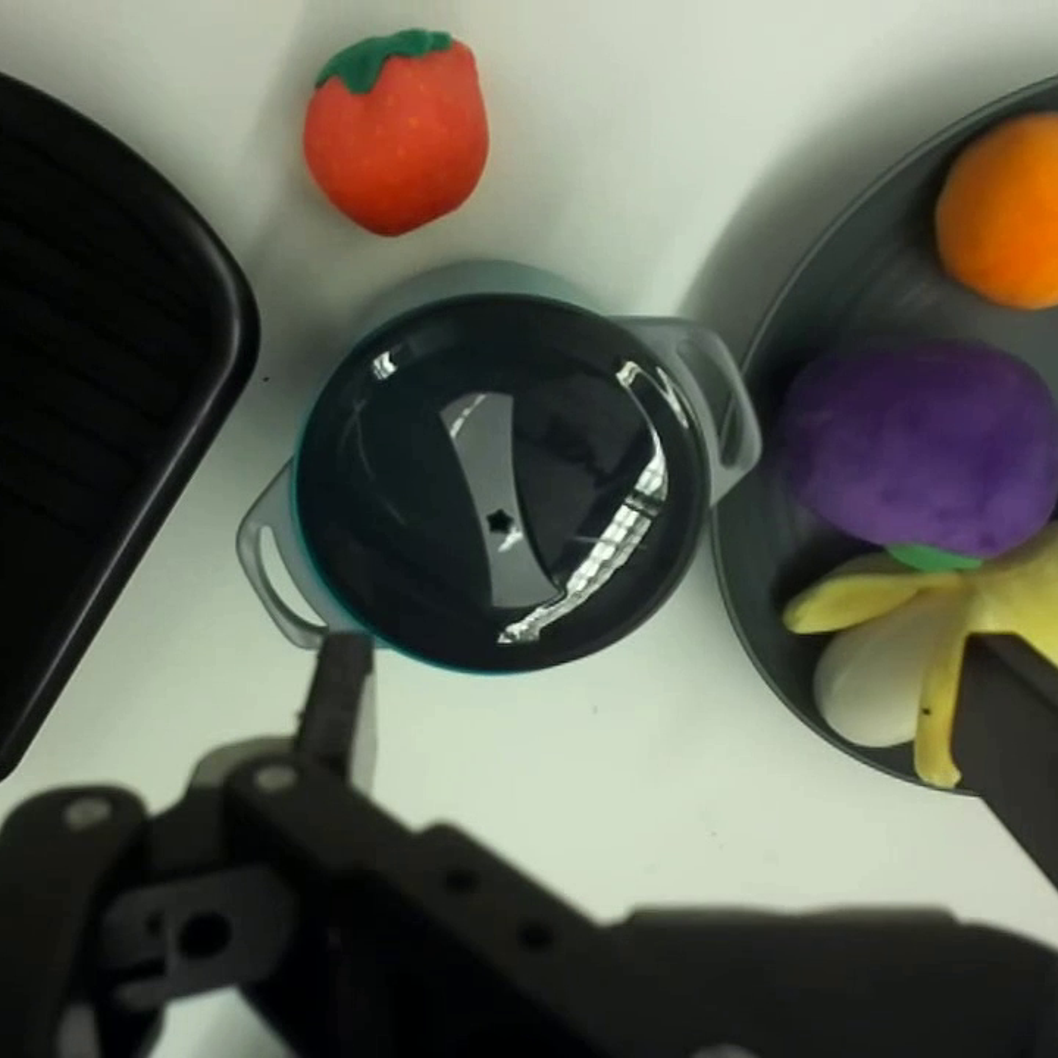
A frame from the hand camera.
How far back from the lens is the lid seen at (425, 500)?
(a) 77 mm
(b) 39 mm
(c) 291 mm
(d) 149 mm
(c) 291 mm
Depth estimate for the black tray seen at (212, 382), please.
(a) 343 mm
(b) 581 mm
(a) 343 mm
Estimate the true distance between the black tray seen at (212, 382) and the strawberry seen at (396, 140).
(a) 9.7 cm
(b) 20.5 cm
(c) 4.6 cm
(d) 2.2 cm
(a) 9.7 cm
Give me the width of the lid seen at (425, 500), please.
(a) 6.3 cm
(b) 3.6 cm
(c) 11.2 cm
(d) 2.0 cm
(c) 11.2 cm
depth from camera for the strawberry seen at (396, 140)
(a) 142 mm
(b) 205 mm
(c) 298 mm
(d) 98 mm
(c) 298 mm
